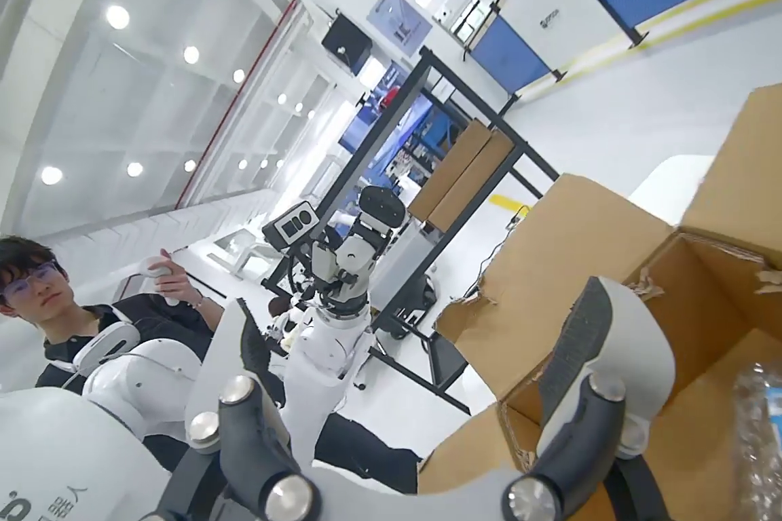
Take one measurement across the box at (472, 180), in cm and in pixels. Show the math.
Actual size ≈ 30.3 cm
Endpoints: (436, 227), (506, 136)
Size in the image = √((506 − 436)² + (227 − 136)²) = 115 px
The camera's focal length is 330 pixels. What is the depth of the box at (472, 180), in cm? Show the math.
Depth = focal length × actual size ÷ size in the image = 330 × 30.3 ÷ 115 = 86.9 cm
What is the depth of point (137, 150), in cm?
389.0
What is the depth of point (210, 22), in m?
3.830
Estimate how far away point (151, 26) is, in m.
3.260
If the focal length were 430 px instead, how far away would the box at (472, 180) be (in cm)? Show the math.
Depth = focal length × actual size ÷ size in the image = 430 × 30.3 ÷ 115 = 113.3 cm
